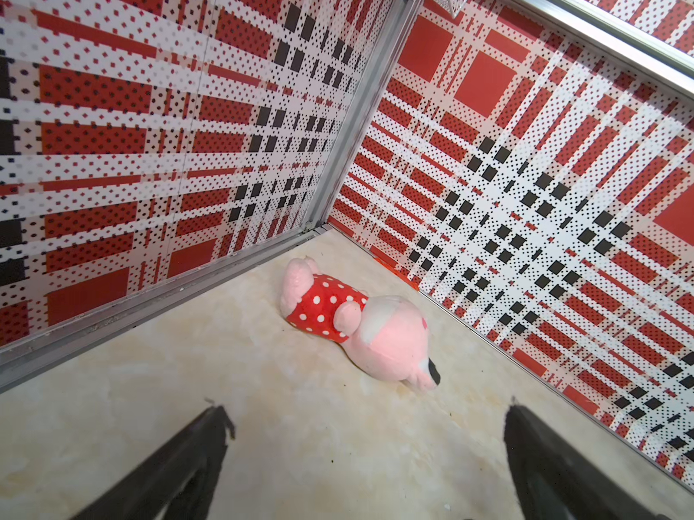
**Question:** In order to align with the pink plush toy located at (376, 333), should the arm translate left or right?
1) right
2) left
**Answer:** 1)

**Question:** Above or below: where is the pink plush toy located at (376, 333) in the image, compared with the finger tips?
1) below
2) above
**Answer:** 2)

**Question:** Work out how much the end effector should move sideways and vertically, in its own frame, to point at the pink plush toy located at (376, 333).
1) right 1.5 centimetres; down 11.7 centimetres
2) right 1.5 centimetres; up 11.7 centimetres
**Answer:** 1)

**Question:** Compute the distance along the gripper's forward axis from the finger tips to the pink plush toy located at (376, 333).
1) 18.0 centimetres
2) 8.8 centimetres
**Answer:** 1)

